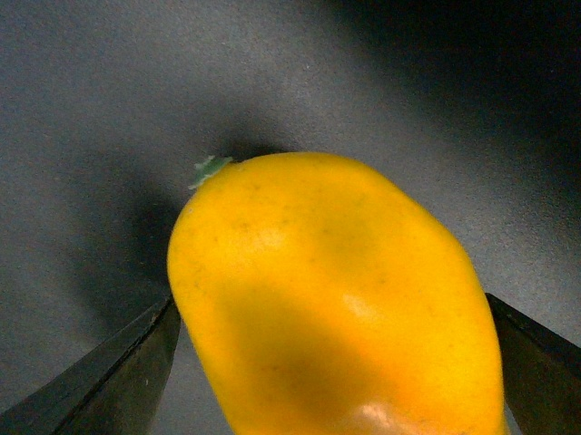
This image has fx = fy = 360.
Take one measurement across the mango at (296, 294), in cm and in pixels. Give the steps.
True span: about 6.8 cm
Opposite edges: (172, 294), (484, 294)
Span in pixels = 484 - 172 = 312 px
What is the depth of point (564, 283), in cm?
13.0
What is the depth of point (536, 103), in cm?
11.0
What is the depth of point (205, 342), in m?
0.075
